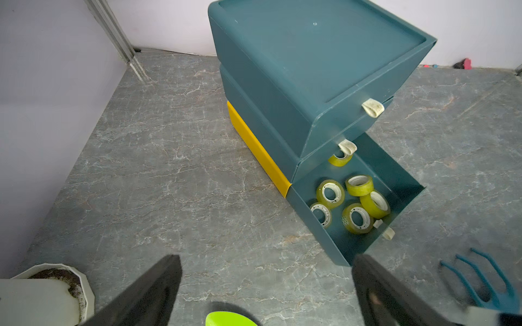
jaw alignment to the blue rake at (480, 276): right by 0.337 m, down by 0.191 m
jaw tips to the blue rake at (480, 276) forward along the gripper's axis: 0.114 m
